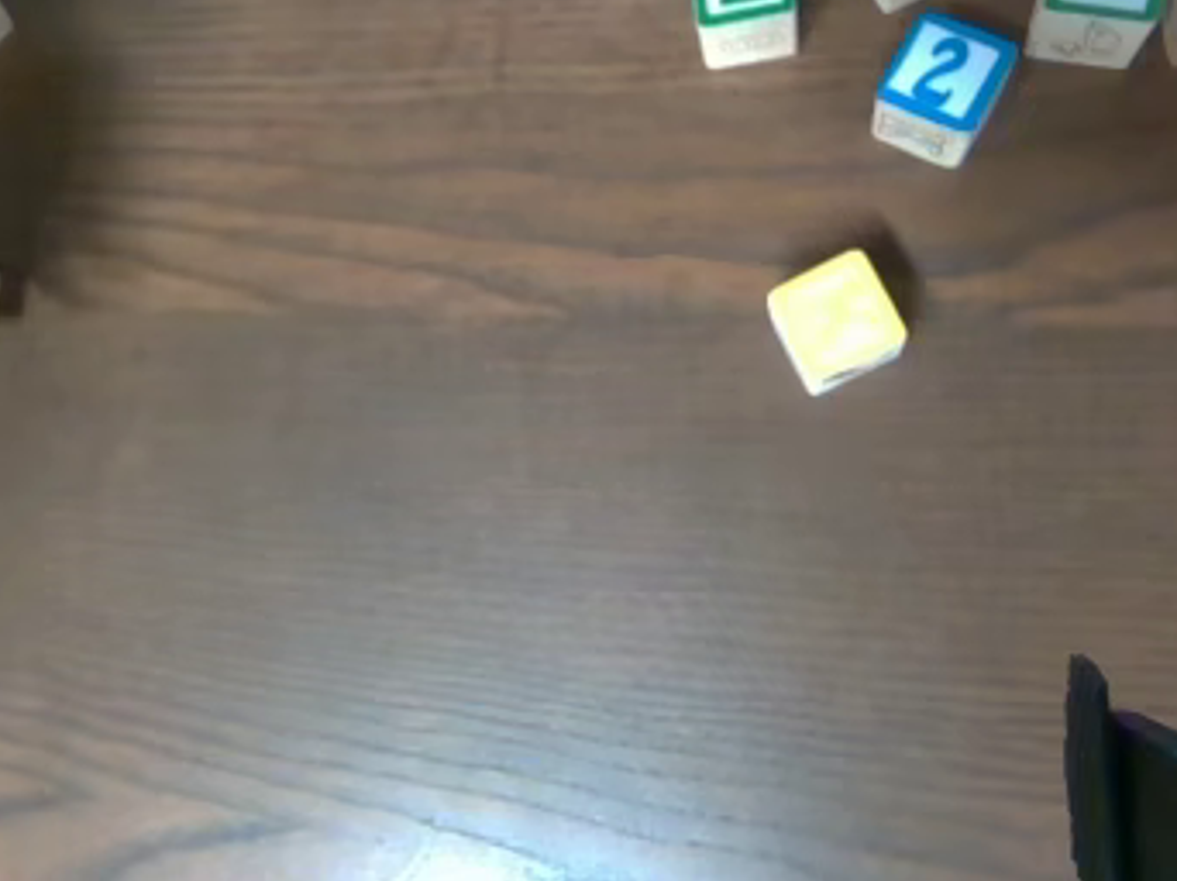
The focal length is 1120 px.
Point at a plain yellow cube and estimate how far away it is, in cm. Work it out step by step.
Pixel: (841, 325)
Edges: (786, 348), (890, 296)
Size in pixels = √((890 - 786)² + (348 - 296)²) = 116 px
True size ≈ 3.3 cm
Distance = focal length × true size / size in pixels = 1120 × 3.3 / 116 = 31.9 cm
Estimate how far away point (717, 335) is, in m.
0.362
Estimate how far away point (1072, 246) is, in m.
0.336
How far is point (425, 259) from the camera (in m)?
0.393
